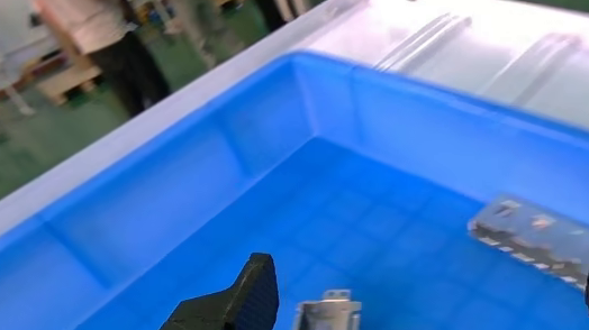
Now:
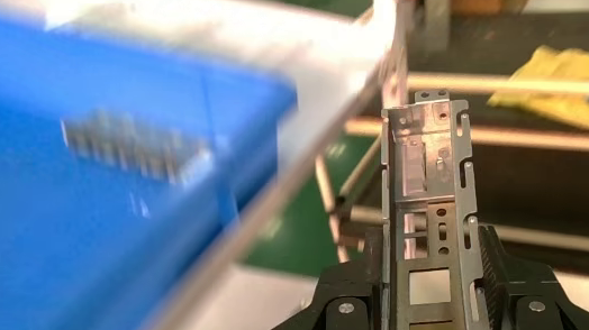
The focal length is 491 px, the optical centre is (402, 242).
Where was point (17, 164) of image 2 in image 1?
[406, 296]
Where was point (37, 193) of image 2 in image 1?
out of view
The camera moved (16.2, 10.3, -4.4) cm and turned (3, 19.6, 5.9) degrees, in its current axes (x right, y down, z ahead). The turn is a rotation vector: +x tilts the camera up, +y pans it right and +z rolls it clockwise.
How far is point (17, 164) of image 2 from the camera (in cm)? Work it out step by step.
Same point in image 1: (406, 296)
Lens distortion: small
Corrected for the turn = (406, 296) rotated by (-3, -19.6, -5.9) degrees = (239, 335)
Disparity in x = 239 − 17 = 222 px
Pixels from centre = 239 − 402 = -163 px
Depth = (focal length × move right − pixels from centre × move ahead) / disparity = (491 × 16.2 − (-163) × (-4.4)) / 222 = (7954.2 − 717.2) / 222 = 7237 / 222 = 32.6 cm
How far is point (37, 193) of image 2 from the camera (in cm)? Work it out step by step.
Same point in image 1: out of view, so can't triangulate
Depth ≈ 30.0 cm
